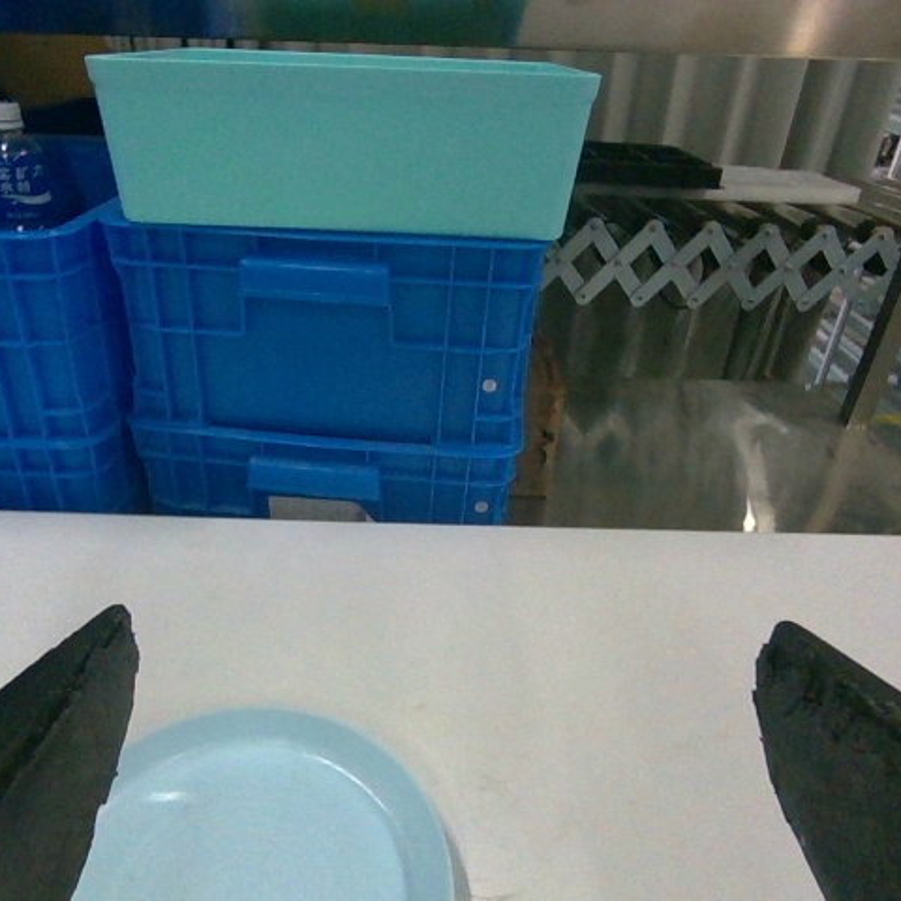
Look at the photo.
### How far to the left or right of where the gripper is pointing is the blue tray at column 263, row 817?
6.6 centimeters left

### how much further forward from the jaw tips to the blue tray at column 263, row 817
~14.8 centimeters

